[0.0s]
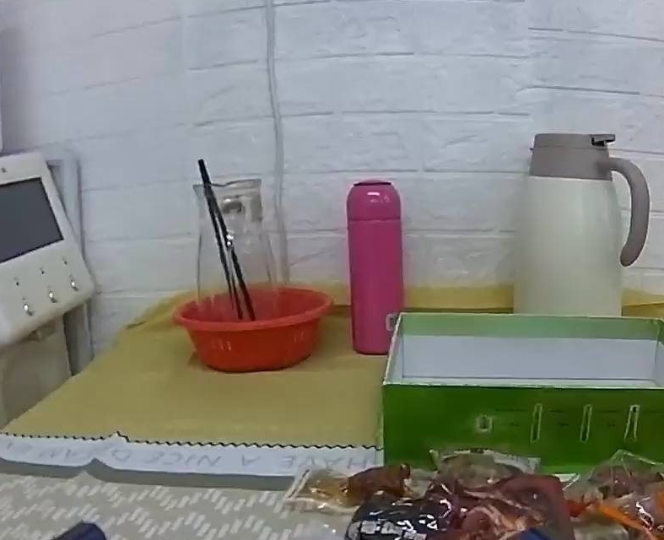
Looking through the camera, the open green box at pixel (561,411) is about 41.8 cm away.
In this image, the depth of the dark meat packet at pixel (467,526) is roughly 31.9 cm.
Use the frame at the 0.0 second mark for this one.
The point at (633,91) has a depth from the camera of 72.5 cm.
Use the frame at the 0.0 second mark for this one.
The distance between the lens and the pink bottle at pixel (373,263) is 72.4 cm.
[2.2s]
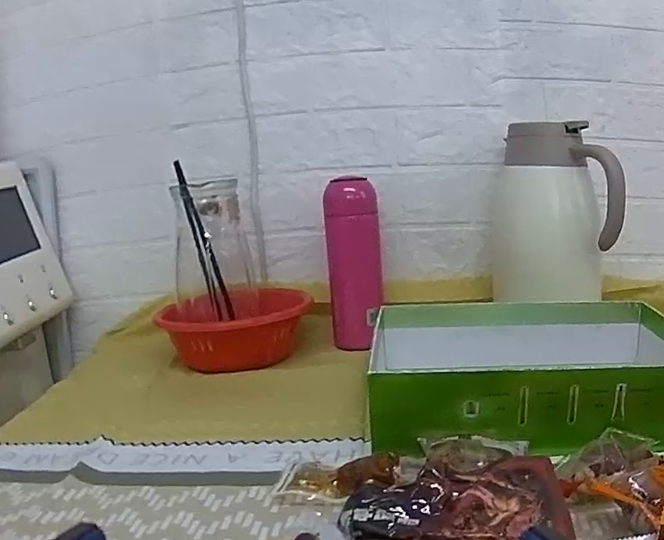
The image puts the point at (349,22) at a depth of 76.4 cm.
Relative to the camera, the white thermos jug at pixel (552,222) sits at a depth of 66.3 cm.
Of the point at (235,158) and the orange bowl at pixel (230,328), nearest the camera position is the orange bowl at pixel (230,328).
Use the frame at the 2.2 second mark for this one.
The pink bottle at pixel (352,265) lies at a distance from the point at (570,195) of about 26.0 cm.
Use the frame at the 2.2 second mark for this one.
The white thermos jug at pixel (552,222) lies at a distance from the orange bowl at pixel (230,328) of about 36.4 cm.
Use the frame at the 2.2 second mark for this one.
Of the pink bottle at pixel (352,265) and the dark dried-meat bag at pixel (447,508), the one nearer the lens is the dark dried-meat bag.
